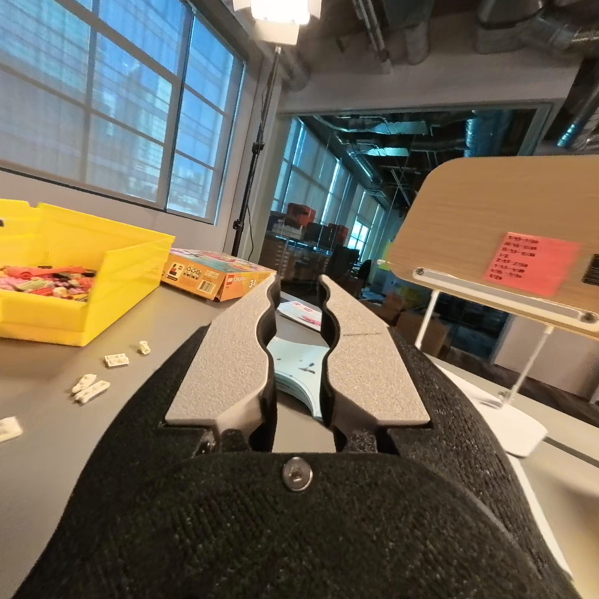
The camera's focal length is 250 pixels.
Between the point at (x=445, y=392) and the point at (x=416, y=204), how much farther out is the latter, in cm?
39.5 cm farther.

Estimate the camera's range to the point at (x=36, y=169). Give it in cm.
209.8 cm from the camera.

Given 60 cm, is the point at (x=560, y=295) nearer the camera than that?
Yes.

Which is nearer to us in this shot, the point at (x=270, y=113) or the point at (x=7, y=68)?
Should be the point at (x=7, y=68).

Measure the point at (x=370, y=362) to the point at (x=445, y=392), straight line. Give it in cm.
Somewhere around 2.2 cm.

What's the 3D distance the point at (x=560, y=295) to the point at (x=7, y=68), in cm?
Somewhere around 333.5 cm.

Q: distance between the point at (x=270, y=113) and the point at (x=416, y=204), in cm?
Around 362.4 cm.

